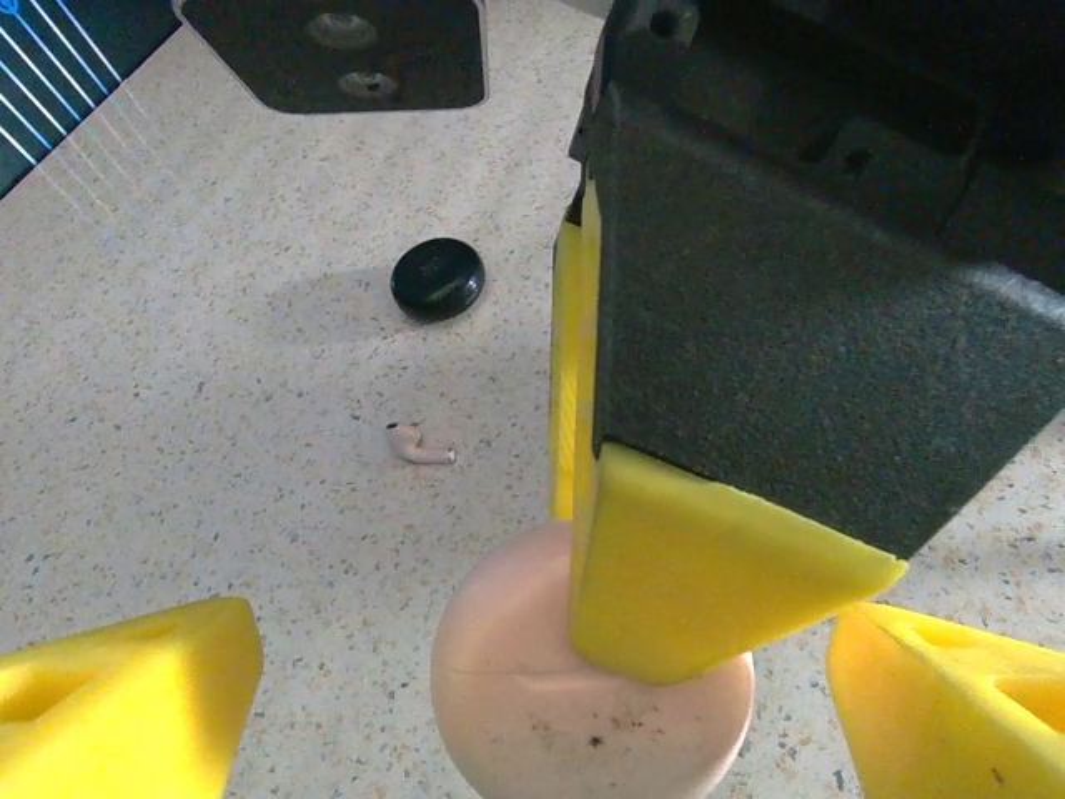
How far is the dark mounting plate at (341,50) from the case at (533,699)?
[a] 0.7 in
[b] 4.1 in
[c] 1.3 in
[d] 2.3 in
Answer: b
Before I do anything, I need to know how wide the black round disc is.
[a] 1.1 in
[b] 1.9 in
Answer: b
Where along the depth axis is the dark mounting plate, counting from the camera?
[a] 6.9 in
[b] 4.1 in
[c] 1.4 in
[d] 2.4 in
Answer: b
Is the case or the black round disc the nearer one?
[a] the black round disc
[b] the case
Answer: b
